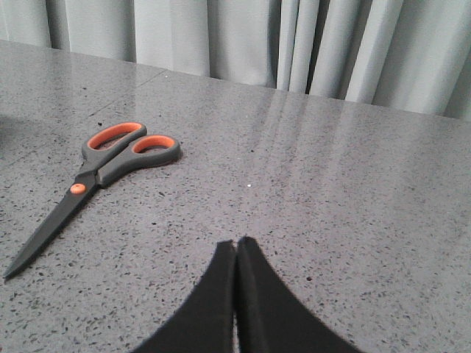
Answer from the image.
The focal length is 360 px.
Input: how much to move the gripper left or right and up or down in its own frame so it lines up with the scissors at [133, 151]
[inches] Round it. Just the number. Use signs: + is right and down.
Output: [-3, 1]
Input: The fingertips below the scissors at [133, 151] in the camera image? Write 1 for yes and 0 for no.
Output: 1
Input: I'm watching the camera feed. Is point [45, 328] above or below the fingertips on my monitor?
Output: below
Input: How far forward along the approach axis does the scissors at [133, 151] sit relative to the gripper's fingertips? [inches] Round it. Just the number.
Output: 8
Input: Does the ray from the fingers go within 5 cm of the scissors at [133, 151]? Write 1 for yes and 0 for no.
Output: 0
